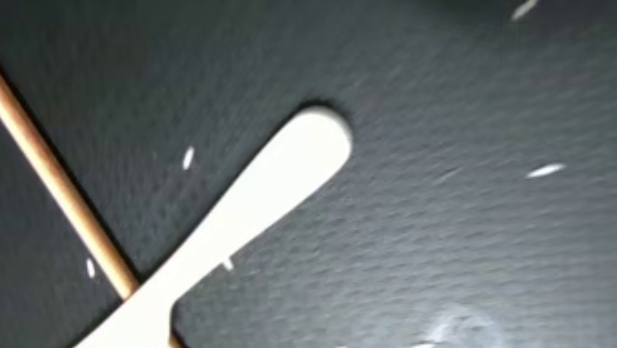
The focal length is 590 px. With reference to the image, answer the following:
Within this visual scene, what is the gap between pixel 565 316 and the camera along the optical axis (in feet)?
0.636

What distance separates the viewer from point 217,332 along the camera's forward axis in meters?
0.231

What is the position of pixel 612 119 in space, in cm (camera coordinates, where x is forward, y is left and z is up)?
(17.7, -9.5, 1.7)

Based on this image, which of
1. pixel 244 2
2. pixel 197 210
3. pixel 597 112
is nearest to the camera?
pixel 597 112

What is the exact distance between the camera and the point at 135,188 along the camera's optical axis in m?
0.225

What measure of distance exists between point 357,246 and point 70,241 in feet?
0.369

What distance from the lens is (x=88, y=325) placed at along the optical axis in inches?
9.64

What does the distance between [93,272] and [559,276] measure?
17.5 centimetres

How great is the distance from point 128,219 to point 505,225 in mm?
138

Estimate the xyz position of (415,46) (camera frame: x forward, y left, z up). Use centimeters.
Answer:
(18.9, -3.4, 4.0)

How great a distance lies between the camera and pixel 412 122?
0.194m

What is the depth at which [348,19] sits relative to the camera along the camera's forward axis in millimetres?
193

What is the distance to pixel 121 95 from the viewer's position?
0.718 feet

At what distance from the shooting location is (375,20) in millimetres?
190

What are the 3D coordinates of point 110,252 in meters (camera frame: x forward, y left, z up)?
(0.234, 0.075, -0.030)

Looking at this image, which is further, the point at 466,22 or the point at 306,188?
the point at 306,188

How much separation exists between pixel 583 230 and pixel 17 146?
0.206 m

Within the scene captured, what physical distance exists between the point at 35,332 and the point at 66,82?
10.5cm

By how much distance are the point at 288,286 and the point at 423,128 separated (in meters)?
0.077

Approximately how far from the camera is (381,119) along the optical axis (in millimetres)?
196

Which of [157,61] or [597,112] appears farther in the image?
[157,61]

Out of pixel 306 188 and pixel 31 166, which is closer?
pixel 306 188

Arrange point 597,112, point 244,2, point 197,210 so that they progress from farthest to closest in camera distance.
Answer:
point 197,210 → point 244,2 → point 597,112
